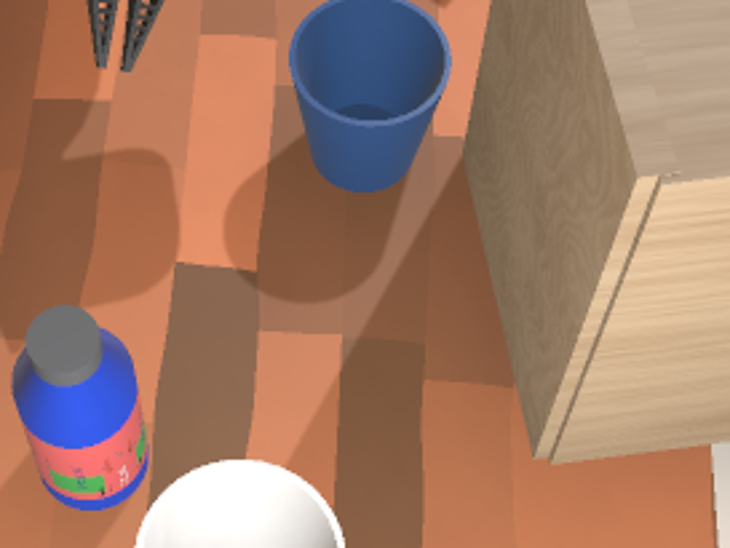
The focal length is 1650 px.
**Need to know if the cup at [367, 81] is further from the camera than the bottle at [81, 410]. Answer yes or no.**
Yes.

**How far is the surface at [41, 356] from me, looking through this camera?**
Roughly 65 cm.

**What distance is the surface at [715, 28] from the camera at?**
Roughly 59 cm.

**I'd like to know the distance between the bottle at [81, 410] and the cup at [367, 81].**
Roughly 26 cm.

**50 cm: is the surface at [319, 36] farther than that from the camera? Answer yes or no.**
Yes.

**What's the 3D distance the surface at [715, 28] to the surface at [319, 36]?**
Roughly 27 cm.

